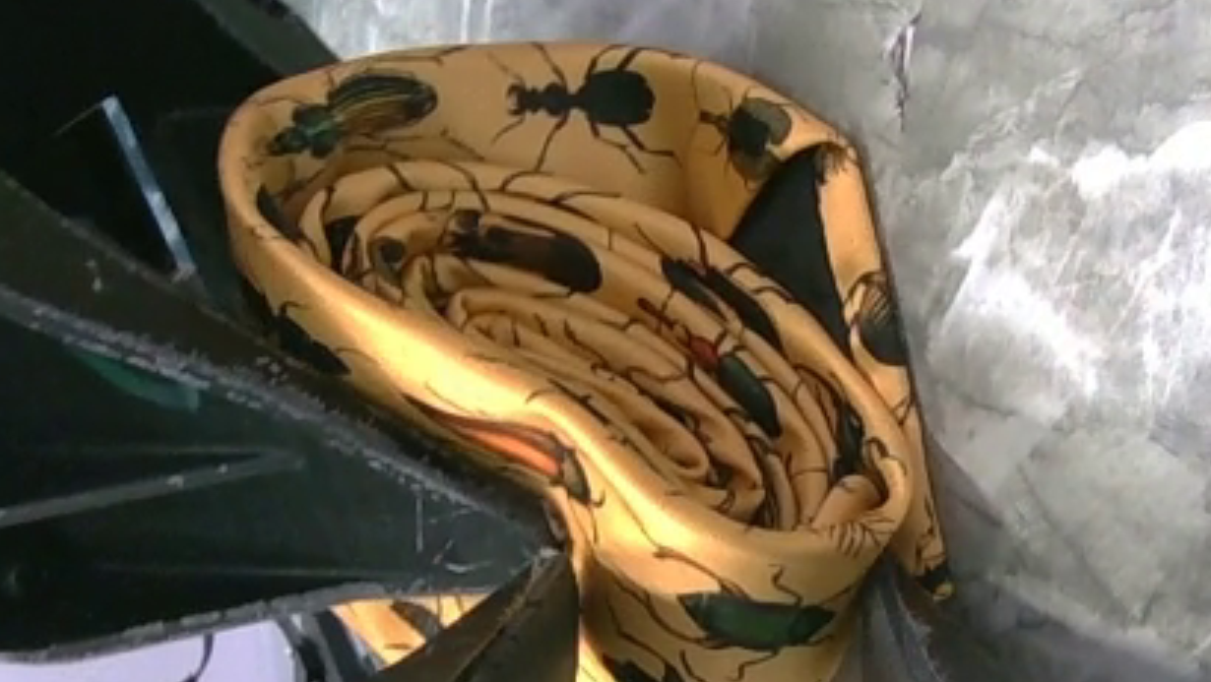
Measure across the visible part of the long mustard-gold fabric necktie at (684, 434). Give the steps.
Real span ≈ 9.9 cm
Opposite edges: (439, 48), (835, 671)
Apparent span = √((835 − 439)² + (671 − 48)²) = 738 px
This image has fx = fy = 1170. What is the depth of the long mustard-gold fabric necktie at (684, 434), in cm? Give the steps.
Distance = focal length × real span ÷ apparent span = 1170 × 9.9 ÷ 738 = 15.7 cm
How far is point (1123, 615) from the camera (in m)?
0.12
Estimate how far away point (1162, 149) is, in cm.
10.5
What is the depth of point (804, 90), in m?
0.15
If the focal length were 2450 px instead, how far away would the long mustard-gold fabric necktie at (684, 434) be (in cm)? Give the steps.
Distance = focal length × real span ÷ apparent span = 2450 × 9.9 ÷ 738 = 32.9 cm
